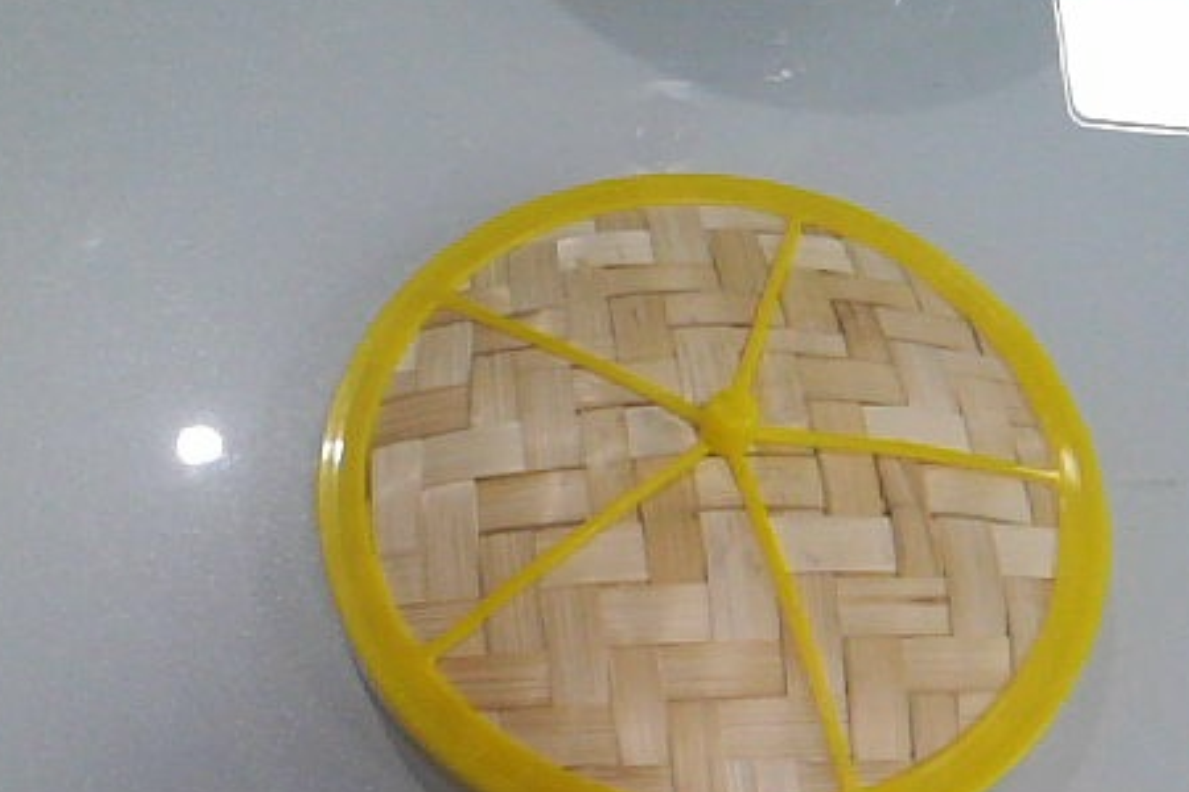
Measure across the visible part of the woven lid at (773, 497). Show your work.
Actual size ≈ 21.9 cm
Opposite edges: (346, 618), (1073, 413)
Size in pixels = √((1073 − 346)² + (618 − 413)²) = 755 px
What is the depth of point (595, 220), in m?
0.40
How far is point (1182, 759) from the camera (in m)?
0.36
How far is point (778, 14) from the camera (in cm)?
47.7
